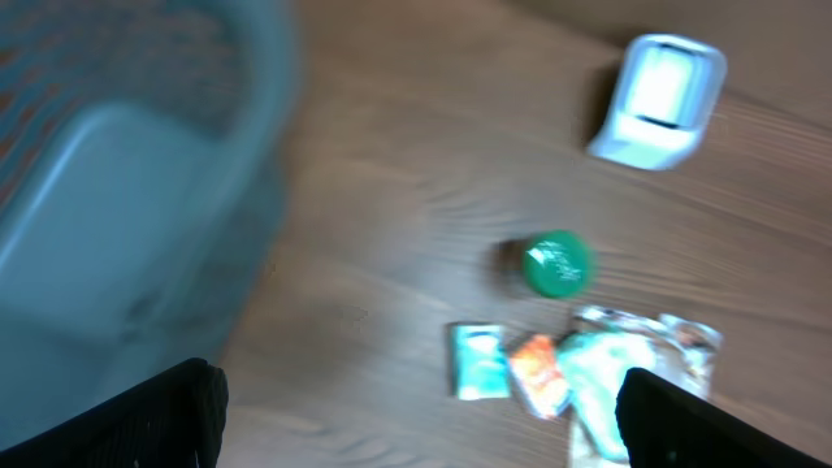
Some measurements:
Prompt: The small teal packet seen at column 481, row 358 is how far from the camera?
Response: 0.429 meters.

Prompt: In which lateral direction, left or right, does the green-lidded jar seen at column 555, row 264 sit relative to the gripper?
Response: Right.

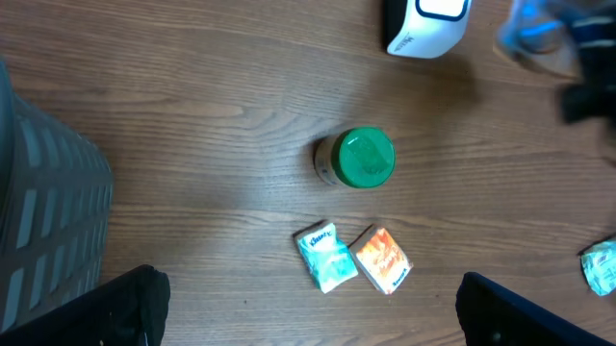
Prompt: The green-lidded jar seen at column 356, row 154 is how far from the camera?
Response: 0.322 meters.

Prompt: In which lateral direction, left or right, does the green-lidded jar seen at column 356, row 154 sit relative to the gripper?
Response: Right.

